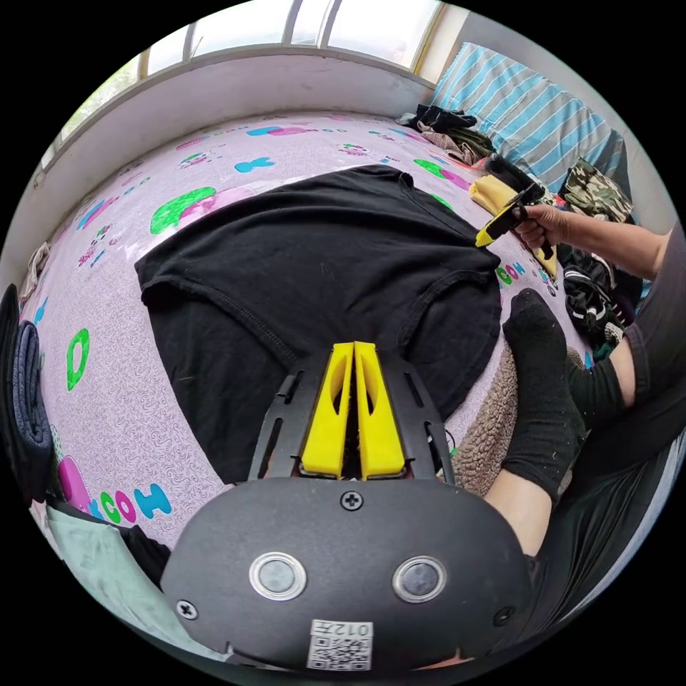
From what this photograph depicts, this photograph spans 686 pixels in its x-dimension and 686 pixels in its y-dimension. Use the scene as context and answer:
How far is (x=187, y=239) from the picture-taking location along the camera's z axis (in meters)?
0.182

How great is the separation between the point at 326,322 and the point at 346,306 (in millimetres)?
27

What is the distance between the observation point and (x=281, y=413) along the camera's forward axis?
7.7cm

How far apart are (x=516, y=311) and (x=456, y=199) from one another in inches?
14.39

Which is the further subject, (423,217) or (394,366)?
(423,217)

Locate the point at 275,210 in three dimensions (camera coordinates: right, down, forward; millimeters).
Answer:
(-92, -182, 223)

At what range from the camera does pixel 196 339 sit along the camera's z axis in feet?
0.506

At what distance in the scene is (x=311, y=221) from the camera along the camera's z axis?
0.736ft

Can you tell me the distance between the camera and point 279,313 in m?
0.175

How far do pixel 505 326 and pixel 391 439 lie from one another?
0.251 m

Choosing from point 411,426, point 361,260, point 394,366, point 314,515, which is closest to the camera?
point 314,515

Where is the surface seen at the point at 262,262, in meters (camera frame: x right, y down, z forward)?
(-0.086, -0.089, 0.192)

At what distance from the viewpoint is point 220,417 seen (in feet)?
0.448

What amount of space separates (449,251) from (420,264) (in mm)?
68

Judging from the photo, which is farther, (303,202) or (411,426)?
(303,202)

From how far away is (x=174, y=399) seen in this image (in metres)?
0.136

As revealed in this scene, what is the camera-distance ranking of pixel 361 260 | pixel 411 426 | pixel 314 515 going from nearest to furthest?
pixel 314 515 → pixel 411 426 → pixel 361 260

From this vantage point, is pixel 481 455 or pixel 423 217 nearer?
pixel 481 455

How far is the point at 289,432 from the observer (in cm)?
7.0

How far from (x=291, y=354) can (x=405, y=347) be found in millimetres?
105

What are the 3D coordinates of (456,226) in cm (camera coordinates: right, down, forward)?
(20.6, -22.1, 29.3)

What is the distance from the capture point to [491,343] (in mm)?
209

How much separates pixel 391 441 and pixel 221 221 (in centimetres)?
29.5
